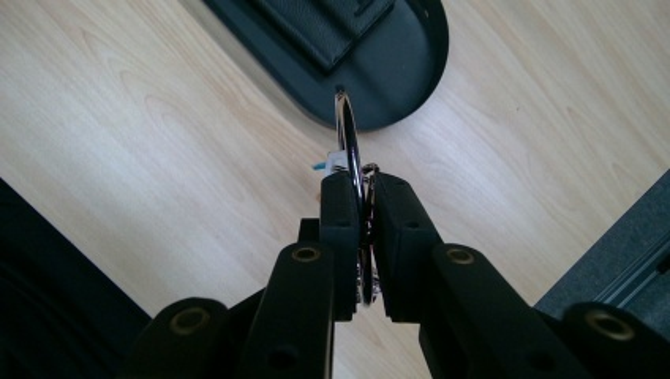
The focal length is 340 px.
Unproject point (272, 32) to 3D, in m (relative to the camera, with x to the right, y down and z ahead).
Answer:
(-0.055, -0.141, 0.307)

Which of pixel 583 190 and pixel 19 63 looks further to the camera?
pixel 583 190

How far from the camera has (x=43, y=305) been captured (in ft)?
1.047

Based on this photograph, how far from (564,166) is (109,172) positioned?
17.06 inches

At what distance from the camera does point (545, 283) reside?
34.7 cm

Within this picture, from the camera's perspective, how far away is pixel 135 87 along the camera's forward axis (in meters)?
0.303

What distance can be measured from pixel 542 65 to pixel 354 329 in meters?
0.316

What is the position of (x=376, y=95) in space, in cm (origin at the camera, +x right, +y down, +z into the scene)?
(4.0, -8.7, 32.0)

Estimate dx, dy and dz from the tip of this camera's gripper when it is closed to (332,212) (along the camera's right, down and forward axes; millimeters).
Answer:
(-9, -1, -27)

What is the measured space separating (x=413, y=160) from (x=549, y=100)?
0.150 meters

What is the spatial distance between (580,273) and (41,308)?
1362mm

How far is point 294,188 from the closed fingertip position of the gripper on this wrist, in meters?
0.212

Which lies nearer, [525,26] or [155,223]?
[155,223]

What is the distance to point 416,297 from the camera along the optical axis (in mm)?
80

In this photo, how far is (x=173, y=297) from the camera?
315 millimetres

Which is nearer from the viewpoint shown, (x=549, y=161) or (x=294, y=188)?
(x=294, y=188)

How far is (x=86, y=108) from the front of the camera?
301mm

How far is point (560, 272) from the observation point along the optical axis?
1.140 ft

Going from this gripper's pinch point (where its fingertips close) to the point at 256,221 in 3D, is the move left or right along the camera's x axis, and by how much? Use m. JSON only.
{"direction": "left", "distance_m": 0.081}

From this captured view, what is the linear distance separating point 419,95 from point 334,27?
0.099m

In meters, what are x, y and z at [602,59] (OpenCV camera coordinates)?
(0.267, -0.130, 0.340)

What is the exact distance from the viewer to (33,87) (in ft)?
0.973

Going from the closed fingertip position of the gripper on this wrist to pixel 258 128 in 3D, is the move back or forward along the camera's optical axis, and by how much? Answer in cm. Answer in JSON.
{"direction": "forward", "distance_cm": 20.2}

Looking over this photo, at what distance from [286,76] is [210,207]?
138 millimetres

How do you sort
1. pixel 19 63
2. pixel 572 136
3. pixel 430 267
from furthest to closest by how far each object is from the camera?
pixel 572 136 > pixel 19 63 > pixel 430 267

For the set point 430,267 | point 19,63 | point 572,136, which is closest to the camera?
point 430,267

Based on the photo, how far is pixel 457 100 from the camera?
32.9cm
